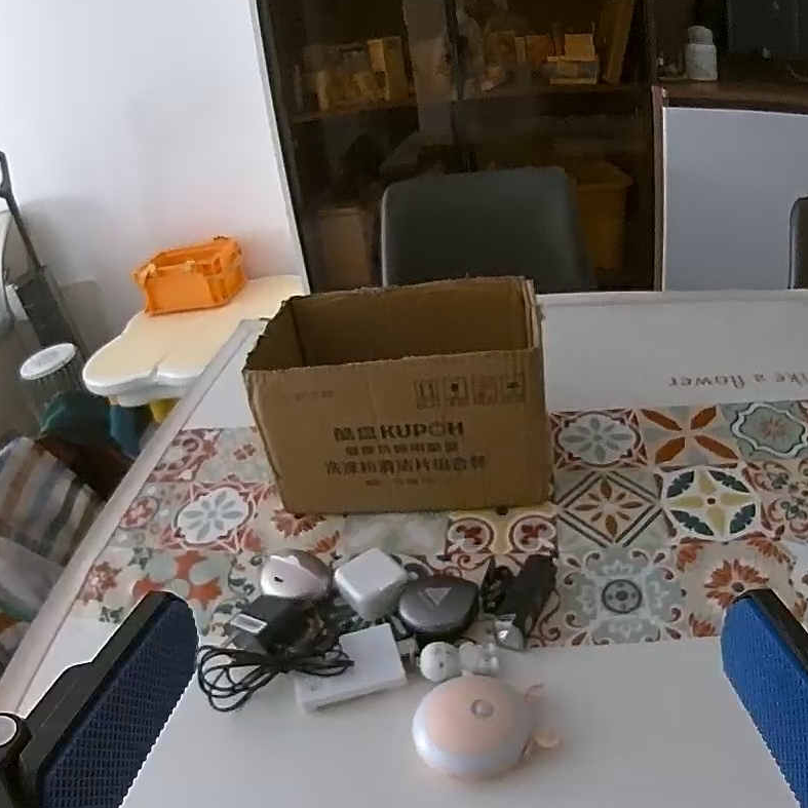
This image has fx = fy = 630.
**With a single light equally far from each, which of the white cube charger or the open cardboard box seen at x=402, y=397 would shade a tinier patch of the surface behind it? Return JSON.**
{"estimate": "the white cube charger"}

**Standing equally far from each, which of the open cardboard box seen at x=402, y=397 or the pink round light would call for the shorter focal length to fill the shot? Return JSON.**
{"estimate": "the open cardboard box"}

